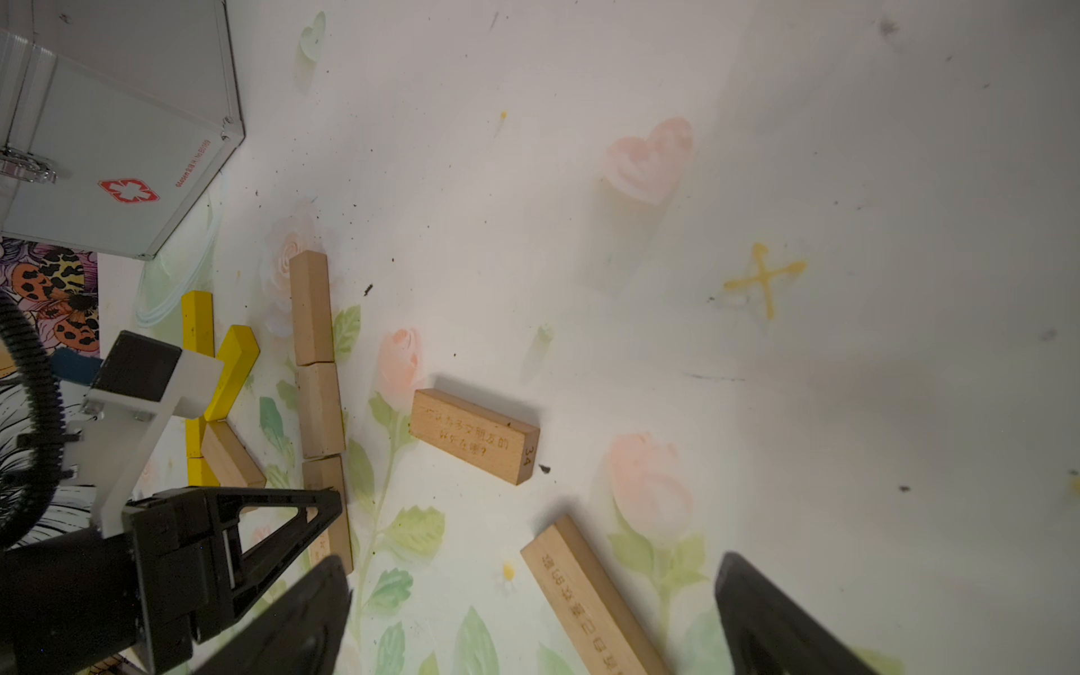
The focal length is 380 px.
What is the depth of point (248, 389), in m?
0.340
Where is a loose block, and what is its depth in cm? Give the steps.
Pixel: (590, 601)
Edges: (563, 628), (619, 592)
Size in pixels = √((619 - 563)² + (628 - 592)²) = 67 px
Actual size ≈ 2.9 cm
Distance from the camera = focal length × actual size / size in pixels = 380 × 2.9 / 67 = 16.4 cm
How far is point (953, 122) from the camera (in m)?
0.119
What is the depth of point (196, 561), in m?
0.177
